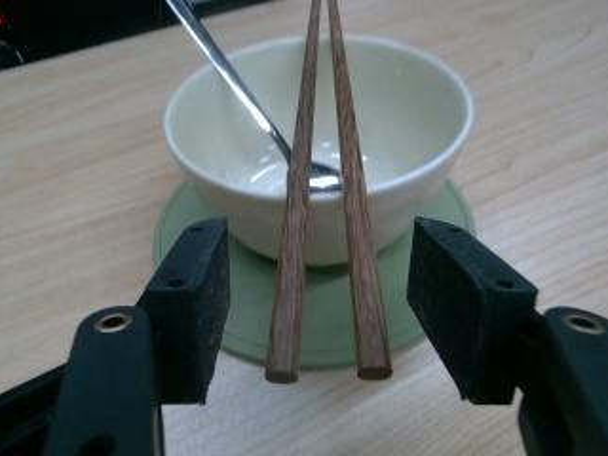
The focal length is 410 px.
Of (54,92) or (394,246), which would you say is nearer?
(394,246)

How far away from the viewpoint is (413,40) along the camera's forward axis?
1.176ft

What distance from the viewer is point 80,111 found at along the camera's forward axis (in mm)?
304

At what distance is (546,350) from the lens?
6.5cm

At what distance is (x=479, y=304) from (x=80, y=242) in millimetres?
204

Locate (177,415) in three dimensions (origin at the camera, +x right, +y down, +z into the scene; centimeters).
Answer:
(-4.7, 7.0, 15.1)

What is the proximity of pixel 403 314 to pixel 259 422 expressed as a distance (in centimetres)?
7.1

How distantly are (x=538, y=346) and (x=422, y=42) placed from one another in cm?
34.4

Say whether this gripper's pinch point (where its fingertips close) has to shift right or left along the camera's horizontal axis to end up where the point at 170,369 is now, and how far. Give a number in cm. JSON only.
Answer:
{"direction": "left", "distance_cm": 2.7}

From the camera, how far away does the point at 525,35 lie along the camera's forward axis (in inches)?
13.95

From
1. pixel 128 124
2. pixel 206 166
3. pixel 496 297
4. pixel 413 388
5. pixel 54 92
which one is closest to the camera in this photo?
pixel 496 297

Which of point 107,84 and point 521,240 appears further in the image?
point 107,84

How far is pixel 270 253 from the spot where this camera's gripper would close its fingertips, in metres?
0.054

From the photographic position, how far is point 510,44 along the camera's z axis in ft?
1.132

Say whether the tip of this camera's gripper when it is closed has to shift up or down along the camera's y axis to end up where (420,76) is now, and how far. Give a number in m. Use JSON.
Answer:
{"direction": "up", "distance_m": 0.075}

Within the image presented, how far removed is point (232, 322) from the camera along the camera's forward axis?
0.173m

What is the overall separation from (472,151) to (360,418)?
0.173 meters

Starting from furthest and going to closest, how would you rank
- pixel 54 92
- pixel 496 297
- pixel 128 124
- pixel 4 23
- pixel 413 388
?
1. pixel 4 23
2. pixel 54 92
3. pixel 128 124
4. pixel 413 388
5. pixel 496 297

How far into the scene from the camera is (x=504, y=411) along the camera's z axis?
0.149 metres

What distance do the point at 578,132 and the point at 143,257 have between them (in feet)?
0.866

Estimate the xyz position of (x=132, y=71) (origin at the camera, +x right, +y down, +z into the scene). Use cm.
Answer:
(-14.9, -13.6, 34.7)

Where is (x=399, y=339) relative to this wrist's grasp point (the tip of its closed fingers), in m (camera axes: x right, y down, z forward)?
(0.035, 0.037, 0.052)

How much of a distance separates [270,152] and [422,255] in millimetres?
141

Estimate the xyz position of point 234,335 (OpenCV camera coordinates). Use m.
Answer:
(-0.029, 0.044, 0.169)

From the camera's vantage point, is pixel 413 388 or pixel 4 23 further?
pixel 4 23

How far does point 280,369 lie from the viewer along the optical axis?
0.072 m

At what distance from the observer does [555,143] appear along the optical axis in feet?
0.829
